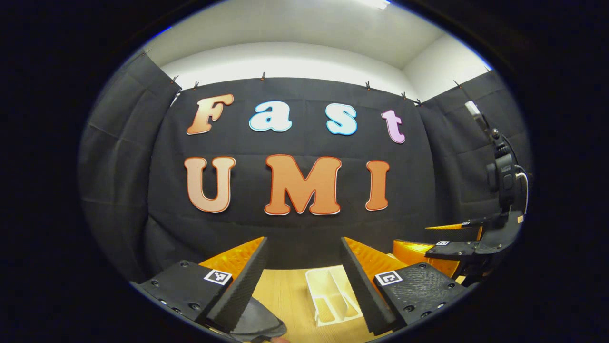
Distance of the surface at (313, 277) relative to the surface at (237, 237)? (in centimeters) The distance is about 46.2cm.
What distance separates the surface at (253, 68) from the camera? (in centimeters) Its depth is about 82.2cm.
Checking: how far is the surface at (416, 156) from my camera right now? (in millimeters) Looks like 909mm.
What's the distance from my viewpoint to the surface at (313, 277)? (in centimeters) 44.4cm, roughly.
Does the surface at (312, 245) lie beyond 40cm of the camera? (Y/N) Y
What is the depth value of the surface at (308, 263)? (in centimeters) The depth is 74.3cm.
